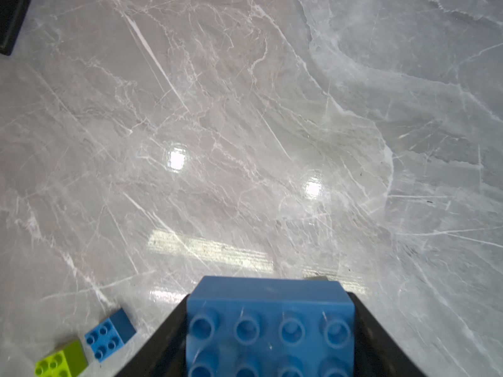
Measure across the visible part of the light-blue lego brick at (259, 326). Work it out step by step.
Real span ≈ 6.0 cm
Endpoints: (188, 326), (353, 326)
Span in pixels = 353 − 188 = 165 px
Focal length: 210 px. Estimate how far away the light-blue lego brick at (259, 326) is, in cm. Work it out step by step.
Depth = focal length × real span / span in pixels = 210 × 6.0 / 165 = 7.6 cm
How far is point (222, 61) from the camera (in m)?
0.244
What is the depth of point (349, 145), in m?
0.238
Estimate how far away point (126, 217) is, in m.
0.241
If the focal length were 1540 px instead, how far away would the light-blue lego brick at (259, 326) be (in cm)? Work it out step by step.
Depth = focal length × real span / span in pixels = 1540 × 6.0 / 165 = 56.0 cm
